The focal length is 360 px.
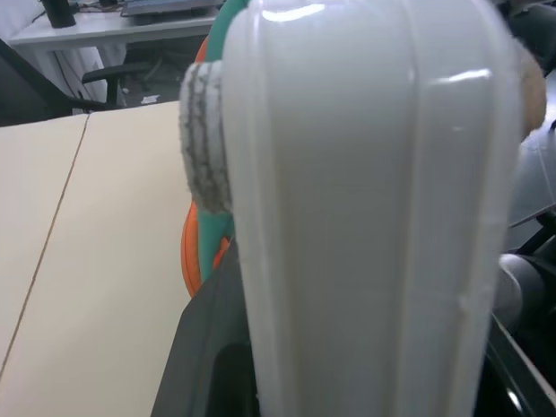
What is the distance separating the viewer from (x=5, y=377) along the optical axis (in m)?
0.257

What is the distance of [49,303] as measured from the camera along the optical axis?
30.1 cm

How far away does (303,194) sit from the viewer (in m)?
0.057

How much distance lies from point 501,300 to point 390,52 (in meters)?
0.400

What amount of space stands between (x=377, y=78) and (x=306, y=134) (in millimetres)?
13

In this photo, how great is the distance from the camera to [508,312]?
366mm

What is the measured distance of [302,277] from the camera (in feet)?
0.198

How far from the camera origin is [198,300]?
0.068 metres

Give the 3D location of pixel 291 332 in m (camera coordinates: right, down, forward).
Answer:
(0.002, 0.022, 0.062)

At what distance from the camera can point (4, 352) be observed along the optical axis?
271 millimetres

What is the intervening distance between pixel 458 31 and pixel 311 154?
30 millimetres

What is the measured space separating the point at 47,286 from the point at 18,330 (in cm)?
4.2

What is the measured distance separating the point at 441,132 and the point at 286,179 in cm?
2.5

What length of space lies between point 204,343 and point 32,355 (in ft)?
0.942

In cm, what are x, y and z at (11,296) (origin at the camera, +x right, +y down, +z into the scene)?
(-23.5, 7.8, 30.6)

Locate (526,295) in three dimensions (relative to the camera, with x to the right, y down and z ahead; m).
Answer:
(0.266, 0.093, 0.374)

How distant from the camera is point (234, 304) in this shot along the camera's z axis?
6.6cm

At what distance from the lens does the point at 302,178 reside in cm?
5.6
